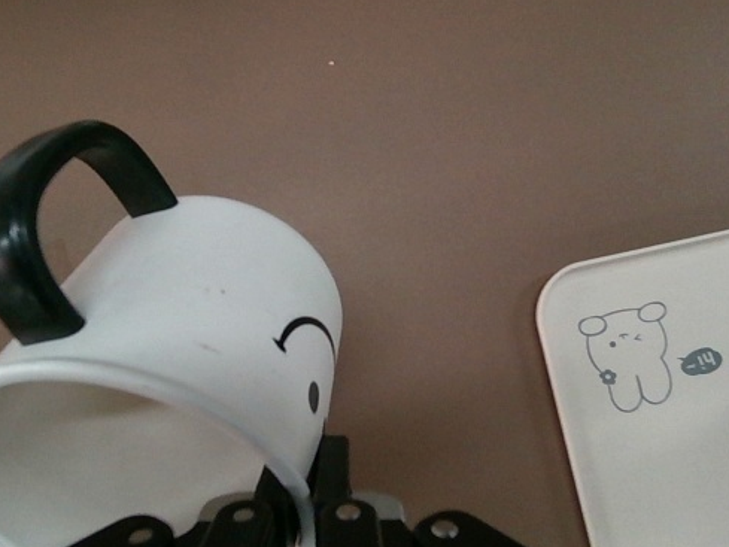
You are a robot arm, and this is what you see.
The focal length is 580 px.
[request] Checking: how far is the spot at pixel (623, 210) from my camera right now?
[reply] 37.9 centimetres
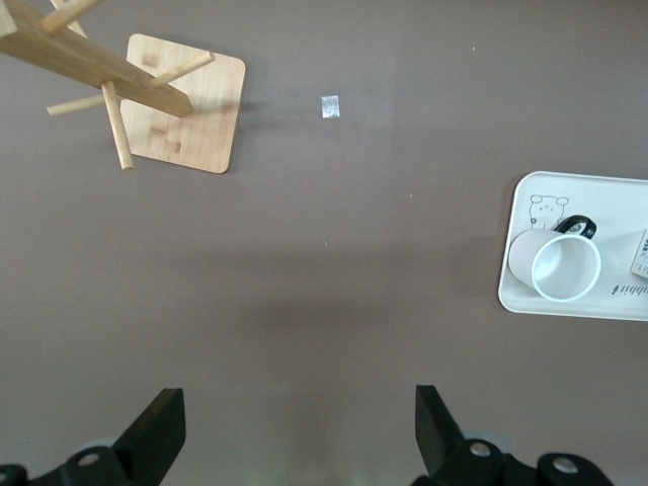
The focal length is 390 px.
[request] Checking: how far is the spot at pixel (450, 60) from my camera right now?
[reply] 54.9 centimetres
